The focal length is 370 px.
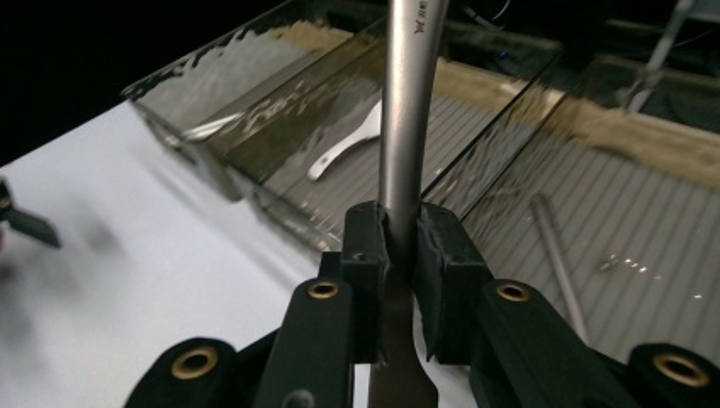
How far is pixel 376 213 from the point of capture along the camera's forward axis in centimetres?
8.9

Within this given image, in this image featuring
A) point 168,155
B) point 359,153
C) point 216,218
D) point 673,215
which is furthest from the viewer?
point 168,155

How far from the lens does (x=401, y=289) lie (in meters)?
0.089

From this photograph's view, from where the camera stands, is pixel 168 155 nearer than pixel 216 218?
No

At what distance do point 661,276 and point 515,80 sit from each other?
20.5 centimetres

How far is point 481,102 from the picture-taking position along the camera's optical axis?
386 mm

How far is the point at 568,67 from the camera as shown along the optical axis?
1.016ft

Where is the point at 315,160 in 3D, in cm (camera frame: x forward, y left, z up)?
(37.1, 4.5, 4.3)

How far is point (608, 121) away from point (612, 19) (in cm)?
157.7

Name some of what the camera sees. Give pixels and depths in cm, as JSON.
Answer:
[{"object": "metal utensil", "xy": [406, 128], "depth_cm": 8.4}]

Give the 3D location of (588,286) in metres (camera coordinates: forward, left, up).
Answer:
(0.249, -0.155, -0.056)

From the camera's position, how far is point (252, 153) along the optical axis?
13.33 inches

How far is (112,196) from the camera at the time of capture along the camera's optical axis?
389 mm

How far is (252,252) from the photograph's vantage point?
313mm

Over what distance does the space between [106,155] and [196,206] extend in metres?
0.176

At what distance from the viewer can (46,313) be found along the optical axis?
306mm

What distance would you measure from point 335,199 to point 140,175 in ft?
0.759
